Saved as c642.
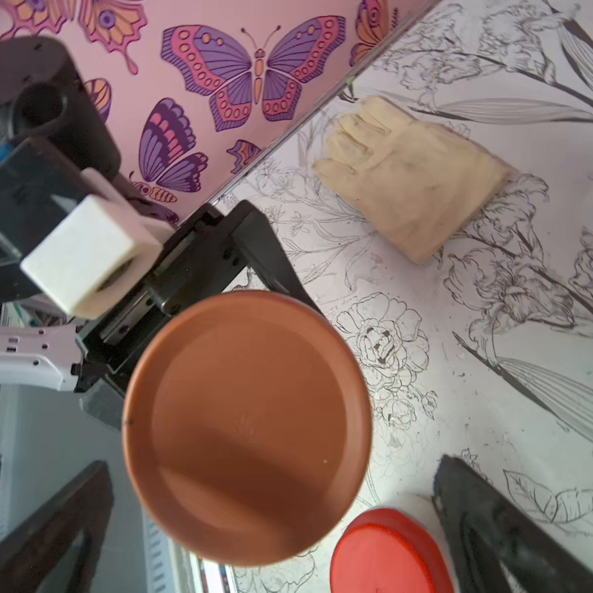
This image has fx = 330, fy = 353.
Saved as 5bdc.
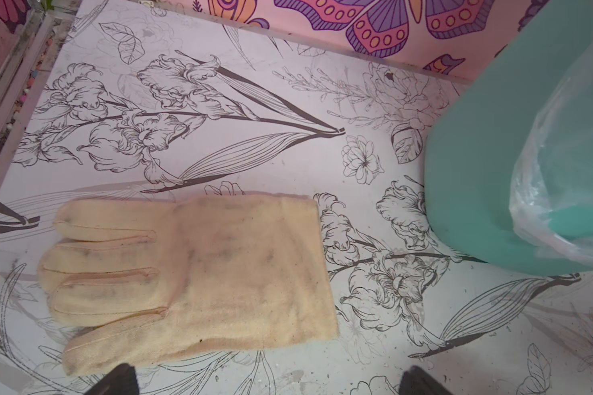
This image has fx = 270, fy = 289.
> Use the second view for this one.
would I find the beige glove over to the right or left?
left
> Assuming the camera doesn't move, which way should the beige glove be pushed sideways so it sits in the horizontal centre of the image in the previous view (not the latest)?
left
